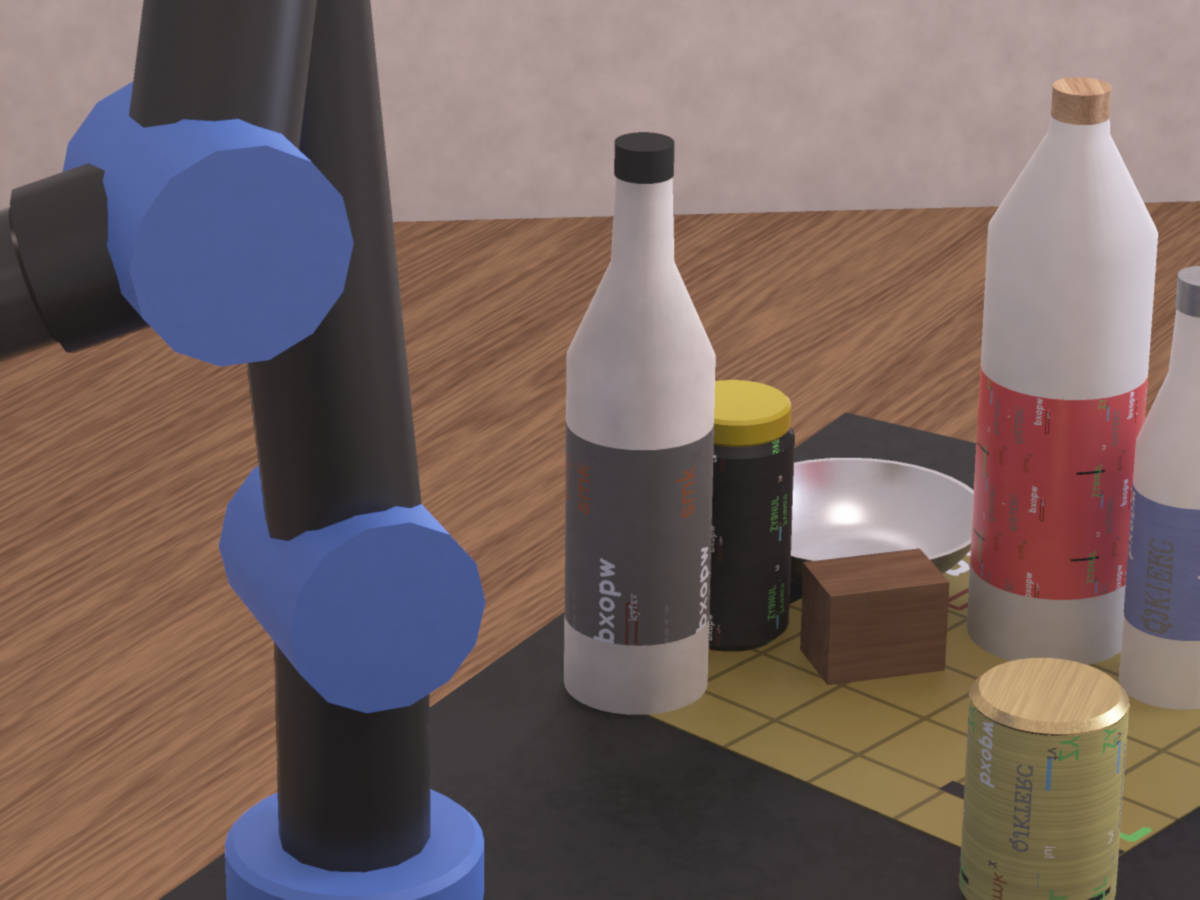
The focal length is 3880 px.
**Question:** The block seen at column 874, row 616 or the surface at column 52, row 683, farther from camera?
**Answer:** the surface at column 52, row 683

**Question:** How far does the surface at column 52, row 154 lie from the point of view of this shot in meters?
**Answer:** ~4.8 m

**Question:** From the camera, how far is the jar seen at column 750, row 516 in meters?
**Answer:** ~2.1 m

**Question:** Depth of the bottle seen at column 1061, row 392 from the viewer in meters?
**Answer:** ~2.0 m

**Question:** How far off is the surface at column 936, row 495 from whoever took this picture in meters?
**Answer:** ~2.2 m

